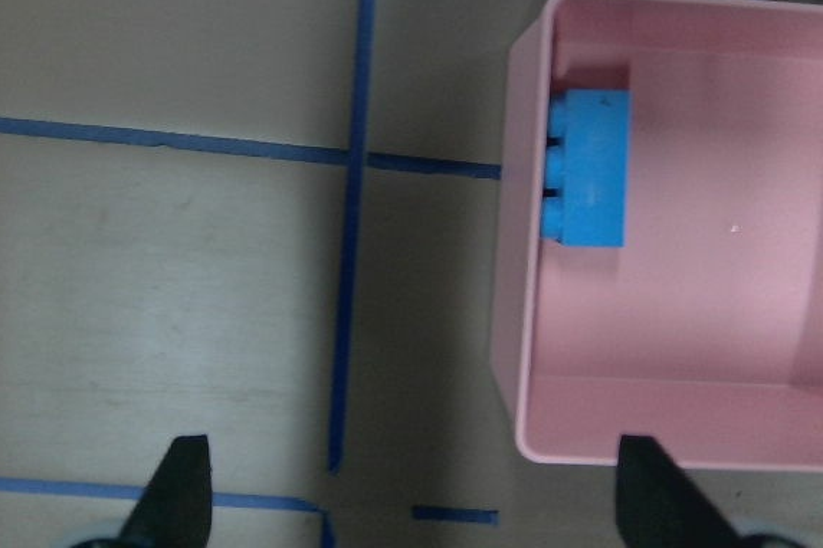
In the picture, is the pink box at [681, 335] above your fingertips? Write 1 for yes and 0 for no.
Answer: 1.
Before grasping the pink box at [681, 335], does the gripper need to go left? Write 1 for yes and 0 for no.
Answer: 0
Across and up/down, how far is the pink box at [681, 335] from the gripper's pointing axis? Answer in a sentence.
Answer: To line the gripper up with the pink box at [681, 335] in its own frame, it should move 19.9 cm right and 6.4 cm down.
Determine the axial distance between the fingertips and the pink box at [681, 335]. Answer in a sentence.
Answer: The pink box at [681, 335] lies ahead of the gripper tips, along the gripper axis, by 28.8 cm.
